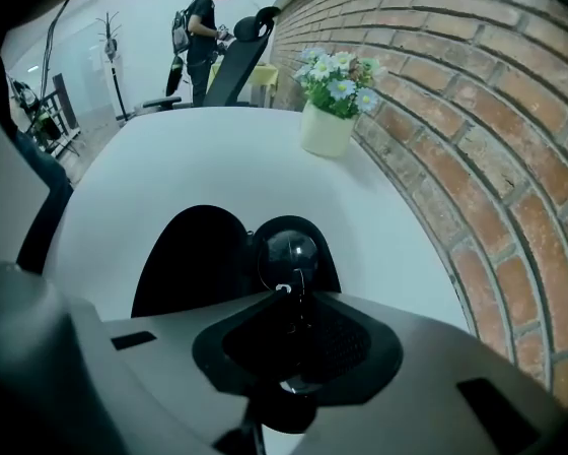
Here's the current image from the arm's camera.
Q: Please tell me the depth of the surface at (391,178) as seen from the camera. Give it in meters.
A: The range from the camera to the surface at (391,178) is 0.270 meters.
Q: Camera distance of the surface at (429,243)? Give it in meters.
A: The camera sees the surface at (429,243) at a depth of 0.198 meters.
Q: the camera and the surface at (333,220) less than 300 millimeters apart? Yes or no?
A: Yes
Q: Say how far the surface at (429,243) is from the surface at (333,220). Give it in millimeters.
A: The real-world distance between the surface at (429,243) and the surface at (333,220) is approximately 190 millimeters.
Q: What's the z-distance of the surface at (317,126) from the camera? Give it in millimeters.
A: The surface at (317,126) is at a depth of 223 millimeters.
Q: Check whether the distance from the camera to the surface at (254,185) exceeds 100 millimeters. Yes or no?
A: Yes
